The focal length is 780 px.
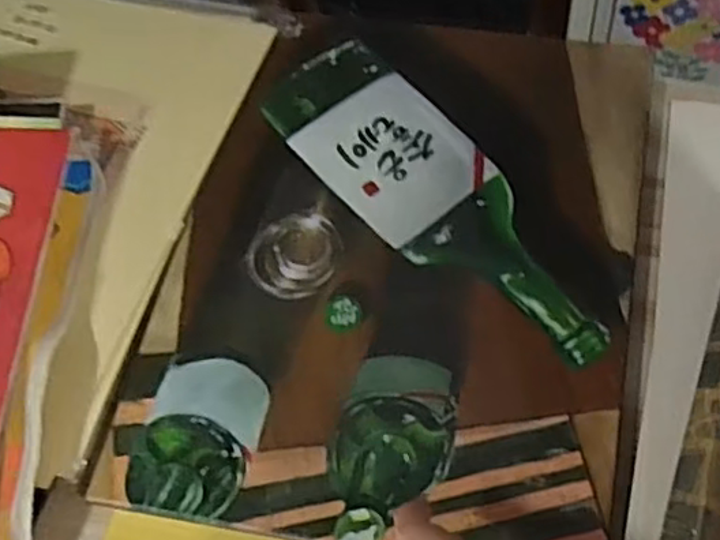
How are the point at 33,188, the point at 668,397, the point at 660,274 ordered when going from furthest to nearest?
the point at 33,188, the point at 660,274, the point at 668,397

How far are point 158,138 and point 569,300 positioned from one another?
0.420 metres

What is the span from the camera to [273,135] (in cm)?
76.2

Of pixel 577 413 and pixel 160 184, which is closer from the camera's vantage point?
pixel 577 413

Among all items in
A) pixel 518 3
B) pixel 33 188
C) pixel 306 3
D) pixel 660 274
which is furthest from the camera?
pixel 306 3

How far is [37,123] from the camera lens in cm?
76.3

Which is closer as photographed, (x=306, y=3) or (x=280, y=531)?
(x=280, y=531)

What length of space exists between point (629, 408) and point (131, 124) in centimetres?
53.4

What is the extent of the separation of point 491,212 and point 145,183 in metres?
0.322

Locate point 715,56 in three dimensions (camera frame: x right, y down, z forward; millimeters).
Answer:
(609, -367, 1268)

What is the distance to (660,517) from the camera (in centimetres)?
54.3

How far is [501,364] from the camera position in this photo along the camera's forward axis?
2.064 ft

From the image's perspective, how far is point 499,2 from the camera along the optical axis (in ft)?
4.475

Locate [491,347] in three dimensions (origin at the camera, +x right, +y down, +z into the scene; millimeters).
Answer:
(110, 64, 637)

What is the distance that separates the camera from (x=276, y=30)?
816 mm

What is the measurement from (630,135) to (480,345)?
24.6 centimetres

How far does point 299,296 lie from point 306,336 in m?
0.038

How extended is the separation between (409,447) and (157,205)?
0.325 m

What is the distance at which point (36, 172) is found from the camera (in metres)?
0.723

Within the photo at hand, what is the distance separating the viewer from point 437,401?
625mm

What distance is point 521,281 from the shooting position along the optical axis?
2.153ft

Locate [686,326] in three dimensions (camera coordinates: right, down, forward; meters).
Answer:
(0.269, 0.047, 0.610)

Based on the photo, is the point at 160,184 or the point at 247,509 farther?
the point at 160,184
